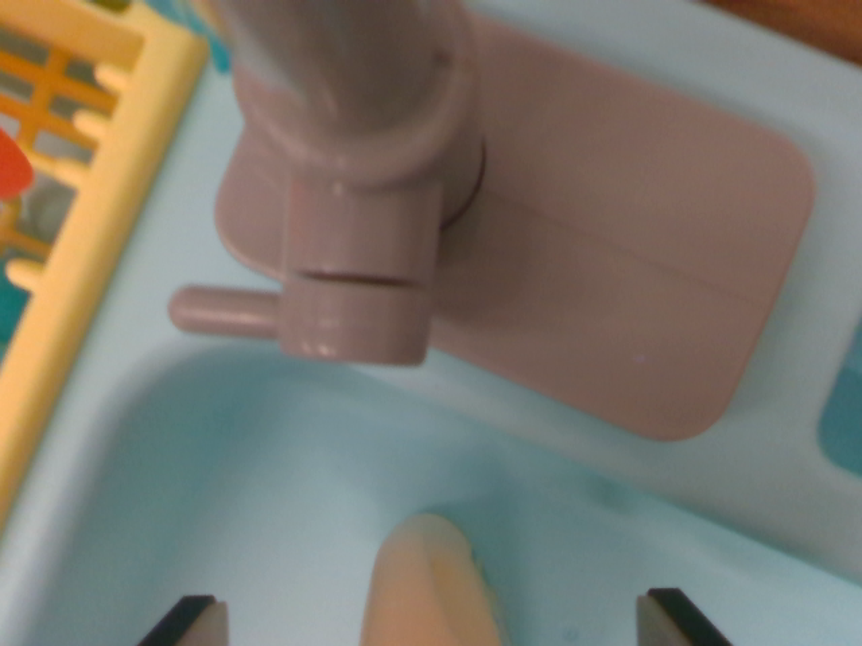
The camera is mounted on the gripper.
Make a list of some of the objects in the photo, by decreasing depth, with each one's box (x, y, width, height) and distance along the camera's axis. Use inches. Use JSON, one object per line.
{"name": "light blue toy sink", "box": [0, 0, 862, 646], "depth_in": 6.7}
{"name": "yellow plastic dish rack", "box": [0, 0, 207, 528], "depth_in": 5.5}

